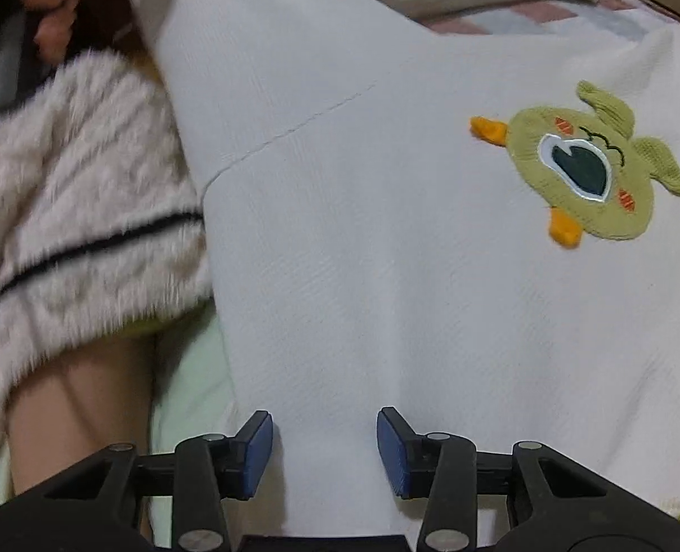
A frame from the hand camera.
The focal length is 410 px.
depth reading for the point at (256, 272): 16.7 centimeters.
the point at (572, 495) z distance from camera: 6.8 centimeters.
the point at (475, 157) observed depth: 19.6 centimeters.
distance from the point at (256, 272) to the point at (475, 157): 12.2 centimeters.
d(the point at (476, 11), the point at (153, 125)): 36.4 centimeters.
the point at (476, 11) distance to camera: 37.6 centimeters.
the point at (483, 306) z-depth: 15.8 centimeters.
